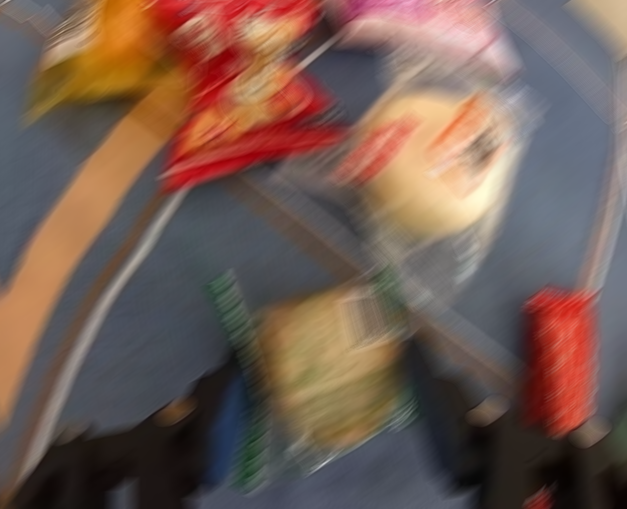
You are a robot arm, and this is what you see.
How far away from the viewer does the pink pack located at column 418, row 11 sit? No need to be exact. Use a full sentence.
The pink pack located at column 418, row 11 has a depth from the camera of 5 in.

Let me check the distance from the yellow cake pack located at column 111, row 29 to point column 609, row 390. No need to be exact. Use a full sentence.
The actual distance between the yellow cake pack located at column 111, row 29 and point column 609, row 390 is close to 12 in.

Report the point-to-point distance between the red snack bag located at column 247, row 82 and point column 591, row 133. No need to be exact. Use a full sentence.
As the crow flies, the red snack bag located at column 247, row 82 to point column 591, row 133 is 9 in.

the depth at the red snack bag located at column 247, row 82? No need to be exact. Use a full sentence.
Relative to the camera, the red snack bag located at column 247, row 82 sits at a depth of 4 in.

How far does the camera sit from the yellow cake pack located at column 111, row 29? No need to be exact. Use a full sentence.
Seen from the camera, the yellow cake pack located at column 111, row 29 lies at a depth of 4 in.

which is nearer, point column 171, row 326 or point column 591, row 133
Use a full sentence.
Comparing how far point column 171, row 326 and point column 591, row 133 are from the camera, the nearer is point column 171, row 326.

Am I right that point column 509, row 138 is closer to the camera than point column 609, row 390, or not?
yes

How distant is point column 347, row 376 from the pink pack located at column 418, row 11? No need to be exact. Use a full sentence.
The straight-line distance between the pink pack located at column 418, row 11 and point column 347, row 376 is 6 in.

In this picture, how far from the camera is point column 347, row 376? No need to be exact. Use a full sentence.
The depth of point column 347, row 376 is 4 in.

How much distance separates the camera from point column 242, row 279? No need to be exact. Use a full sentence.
The depth of point column 242, row 279 is 5 in.

